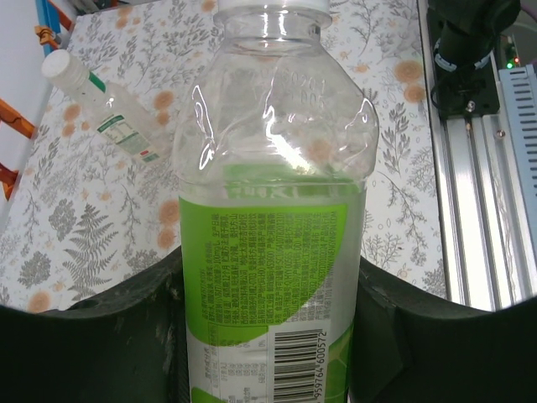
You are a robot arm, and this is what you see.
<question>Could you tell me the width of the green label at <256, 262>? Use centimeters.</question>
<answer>approx. 3.8 cm</answer>
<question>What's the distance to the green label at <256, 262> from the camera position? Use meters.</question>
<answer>approx. 0.080 m</answer>
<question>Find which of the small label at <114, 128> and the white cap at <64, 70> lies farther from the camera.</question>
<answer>the small label</answer>
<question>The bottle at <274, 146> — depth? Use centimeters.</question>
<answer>approx. 7.8 cm</answer>
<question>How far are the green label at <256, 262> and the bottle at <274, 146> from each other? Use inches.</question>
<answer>approx. 1.1 in</answer>
